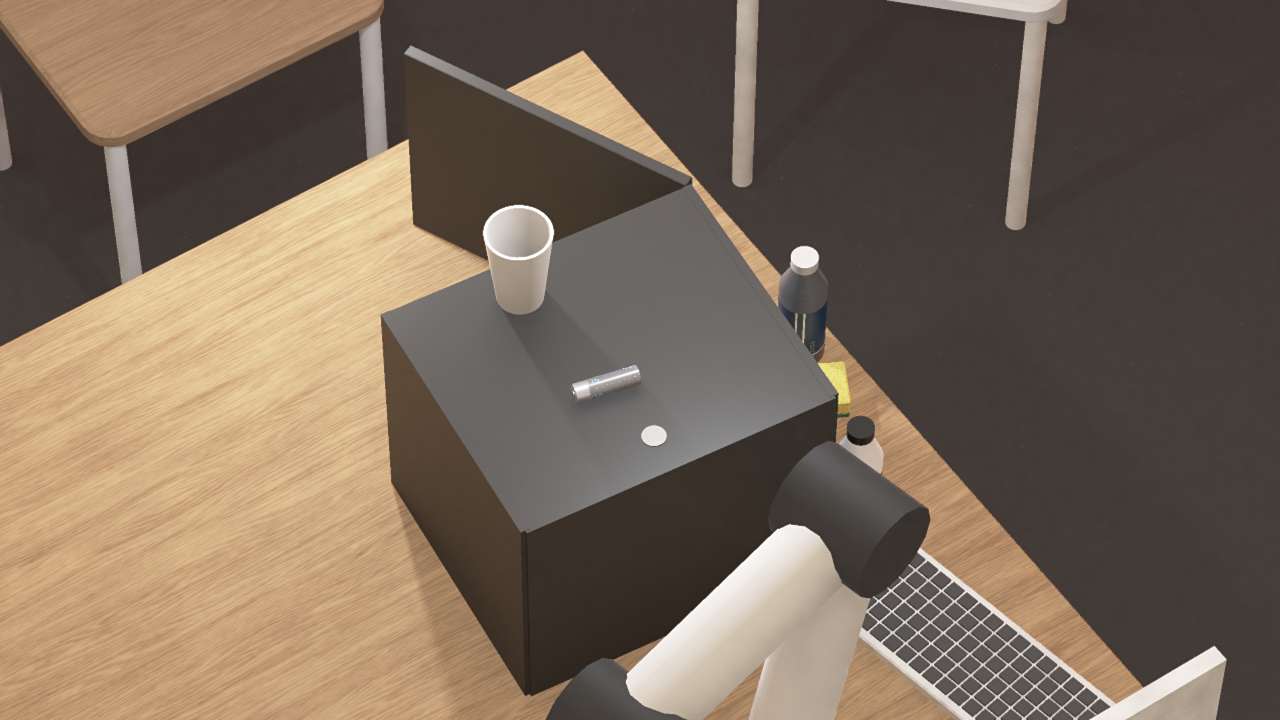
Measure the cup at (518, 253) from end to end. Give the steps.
True span ≈ 11.4 cm
Edges: (518, 206), (518, 314)
Span in the image = 314 − 206 = 108 px
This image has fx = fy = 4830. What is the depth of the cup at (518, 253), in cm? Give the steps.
Distance = focal length × true span ÷ span in the image = 4830 × 11.4 ÷ 108 = 509.8 cm
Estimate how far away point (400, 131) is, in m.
6.70
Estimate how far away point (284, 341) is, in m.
5.37
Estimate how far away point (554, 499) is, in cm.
487.2
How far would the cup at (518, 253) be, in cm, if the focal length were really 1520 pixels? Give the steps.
Distance = focal length × true span ÷ span in the image = 1520 × 11.4 ÷ 108 = 160.4 cm
